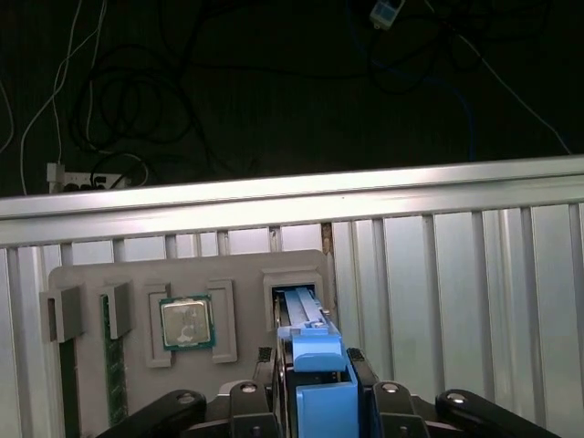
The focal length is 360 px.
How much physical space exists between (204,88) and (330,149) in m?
0.425

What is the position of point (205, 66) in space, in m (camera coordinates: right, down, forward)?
(-0.262, -0.479, 1.091)

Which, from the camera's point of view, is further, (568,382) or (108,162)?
(108,162)

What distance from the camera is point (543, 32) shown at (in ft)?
3.664

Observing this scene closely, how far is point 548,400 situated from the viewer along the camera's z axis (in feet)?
0.931

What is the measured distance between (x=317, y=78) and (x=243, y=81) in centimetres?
22.5

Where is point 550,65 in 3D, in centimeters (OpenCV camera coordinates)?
(81.1, -49.8, 112.0)

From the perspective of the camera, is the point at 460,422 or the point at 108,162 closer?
the point at 460,422

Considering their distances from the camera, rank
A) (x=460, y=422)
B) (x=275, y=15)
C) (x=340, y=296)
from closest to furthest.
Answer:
(x=460, y=422)
(x=340, y=296)
(x=275, y=15)

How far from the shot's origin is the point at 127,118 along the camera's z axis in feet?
3.590

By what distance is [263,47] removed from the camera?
1.092m

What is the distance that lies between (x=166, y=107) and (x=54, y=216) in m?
0.915

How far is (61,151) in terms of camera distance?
1.096 m

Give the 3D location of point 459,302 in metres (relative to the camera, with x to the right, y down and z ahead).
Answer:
(0.131, 0.062, 0.281)

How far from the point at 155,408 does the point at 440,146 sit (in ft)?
3.825

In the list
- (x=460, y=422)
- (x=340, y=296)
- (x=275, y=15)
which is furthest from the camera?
(x=275, y=15)

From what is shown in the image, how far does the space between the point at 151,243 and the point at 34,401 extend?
0.493 feet

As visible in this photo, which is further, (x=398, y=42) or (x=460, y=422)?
(x=398, y=42)

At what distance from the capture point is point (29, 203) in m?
0.269

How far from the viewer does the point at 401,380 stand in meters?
0.279

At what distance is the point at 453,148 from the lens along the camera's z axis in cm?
111.2

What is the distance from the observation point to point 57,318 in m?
0.241

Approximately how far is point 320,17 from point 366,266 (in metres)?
1.051
